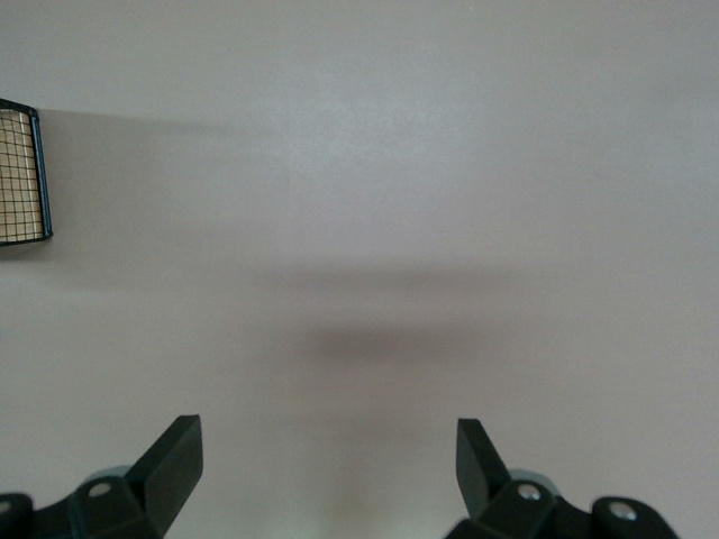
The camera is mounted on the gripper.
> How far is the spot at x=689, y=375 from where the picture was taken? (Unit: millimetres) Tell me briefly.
Measured from the camera, the spot at x=689, y=375 is 562 millimetres away.
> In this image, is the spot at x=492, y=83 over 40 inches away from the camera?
No
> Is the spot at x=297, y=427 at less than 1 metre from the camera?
Yes
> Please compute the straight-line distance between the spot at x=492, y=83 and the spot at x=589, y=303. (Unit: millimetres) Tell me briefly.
Taking depth into account, the spot at x=492, y=83 and the spot at x=589, y=303 are 297 millimetres apart.
